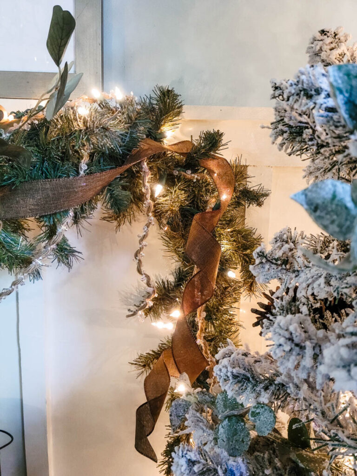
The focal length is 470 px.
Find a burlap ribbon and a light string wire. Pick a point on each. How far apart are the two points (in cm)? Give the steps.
Burlap ribbon: at (190, 303), depth: about 92.6 cm
Light string wire: at (142, 245), depth: about 98.7 cm
Offset in the image plane: about 14.9 cm
Depth offset = 98.7 - 92.6 = 6.1 cm
Straight-line distance = sqrt(offset in the image plane^2 + depth offset^2) = sqrt(14.9^2 + 6.1^2) = 16.1 cm
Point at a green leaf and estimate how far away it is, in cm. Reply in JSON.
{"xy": [59, 33], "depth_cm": 73.1}
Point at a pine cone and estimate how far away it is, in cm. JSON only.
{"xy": [317, 310], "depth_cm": 73.9}
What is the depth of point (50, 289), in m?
1.17
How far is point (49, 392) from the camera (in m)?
1.20
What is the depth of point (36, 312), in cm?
116.3
